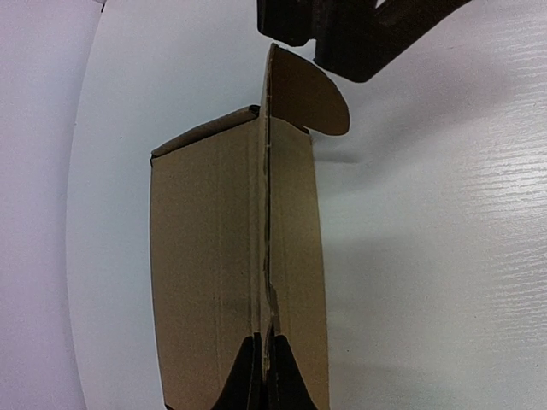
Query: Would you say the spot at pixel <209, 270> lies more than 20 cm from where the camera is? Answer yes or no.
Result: no
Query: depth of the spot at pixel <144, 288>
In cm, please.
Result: roughly 27.3 cm
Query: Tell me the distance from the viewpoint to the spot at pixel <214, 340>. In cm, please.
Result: roughly 13.0 cm
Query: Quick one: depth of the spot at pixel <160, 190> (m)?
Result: roughly 0.170 m
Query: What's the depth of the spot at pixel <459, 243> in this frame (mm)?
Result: roughly 116 mm
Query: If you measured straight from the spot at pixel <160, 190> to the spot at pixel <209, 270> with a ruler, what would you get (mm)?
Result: roughly 64 mm
